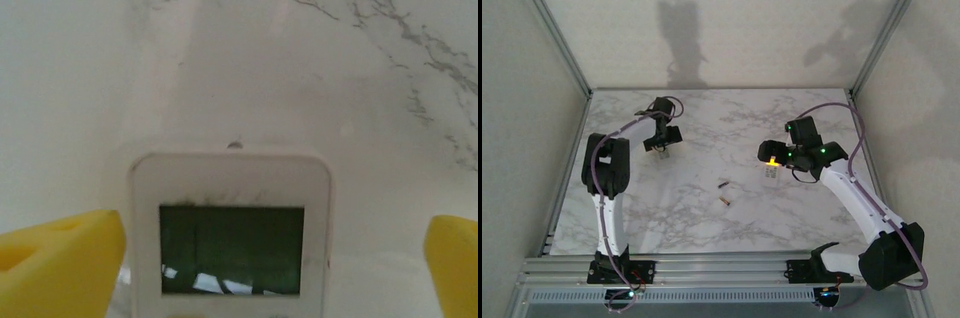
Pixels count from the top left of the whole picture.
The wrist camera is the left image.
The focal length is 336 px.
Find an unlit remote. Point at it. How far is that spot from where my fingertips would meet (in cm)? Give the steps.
Where the fingertips would meet: at (275, 230), depth ≈ 9.5 cm
Unlit remote: at (229, 180), depth ≈ 8.7 cm
Ahead = object depth − fingertip depth = 8.7 − 9.5 = -0.8 cm
Right of the fingertips ≈ -1.2 cm
Down from the fingertips ≈ -1.6 cm
Distance = √(ahead² + right² + down²) = √((-0.8)² + (-1.2)² + (-1.6)²) = 2.2 cm
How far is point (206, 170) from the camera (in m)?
0.086
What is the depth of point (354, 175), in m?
0.103
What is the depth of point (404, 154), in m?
0.103
